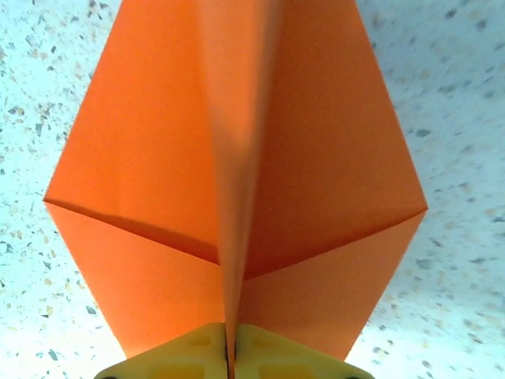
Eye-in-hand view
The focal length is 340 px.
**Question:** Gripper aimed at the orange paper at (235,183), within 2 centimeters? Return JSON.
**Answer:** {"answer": false}

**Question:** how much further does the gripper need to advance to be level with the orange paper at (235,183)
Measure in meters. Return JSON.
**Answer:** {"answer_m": 0.018}

